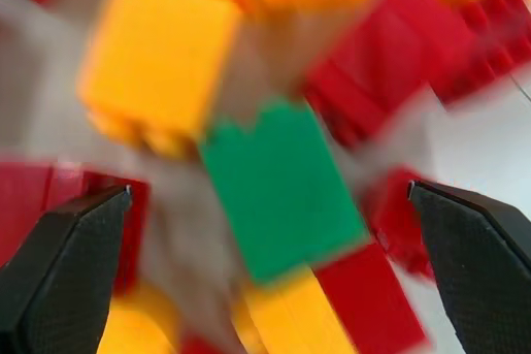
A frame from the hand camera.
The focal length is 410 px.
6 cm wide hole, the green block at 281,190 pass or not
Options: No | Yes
Yes
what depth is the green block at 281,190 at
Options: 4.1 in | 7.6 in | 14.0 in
4.1 in
